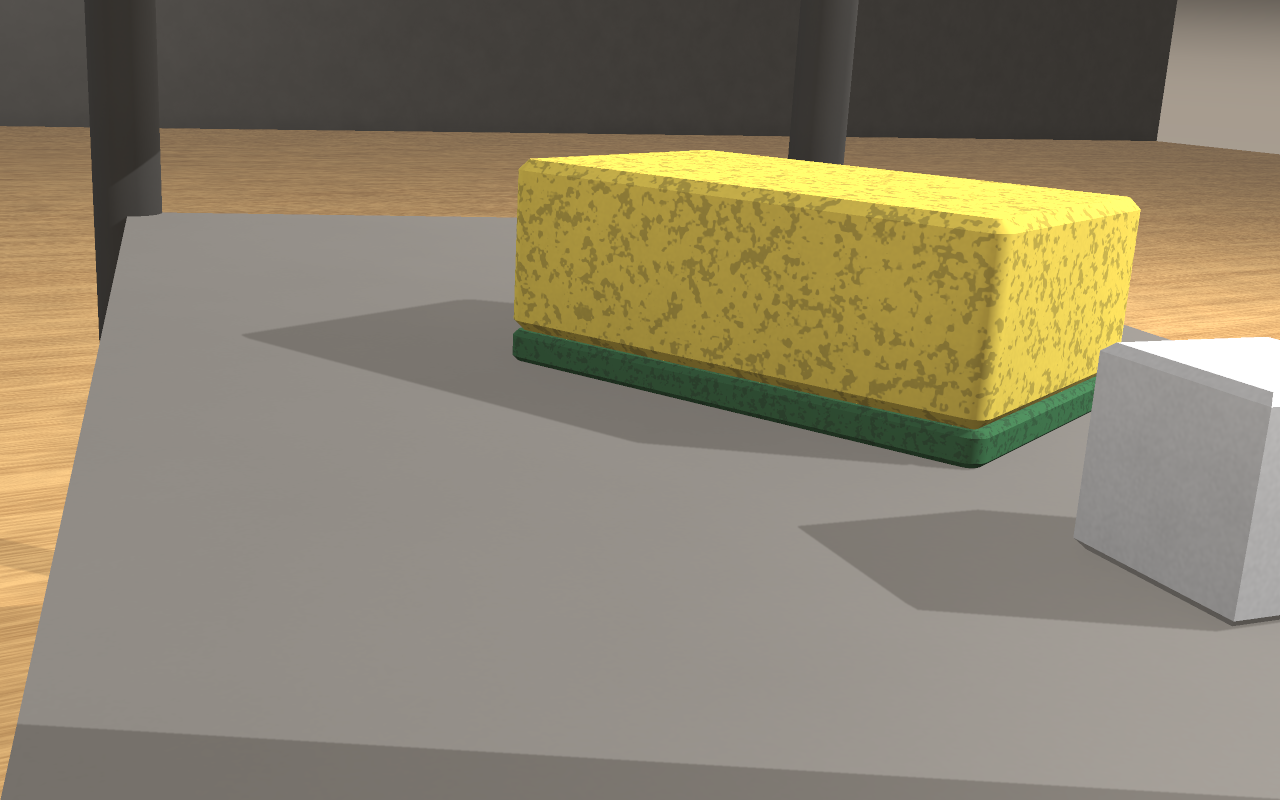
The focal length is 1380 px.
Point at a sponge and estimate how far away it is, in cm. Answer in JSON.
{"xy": [825, 293], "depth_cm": 22.2}
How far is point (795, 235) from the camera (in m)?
0.224
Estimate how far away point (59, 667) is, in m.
0.133
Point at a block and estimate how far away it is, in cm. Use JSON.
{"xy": [1188, 471], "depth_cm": 16.2}
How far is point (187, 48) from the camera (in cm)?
324.8
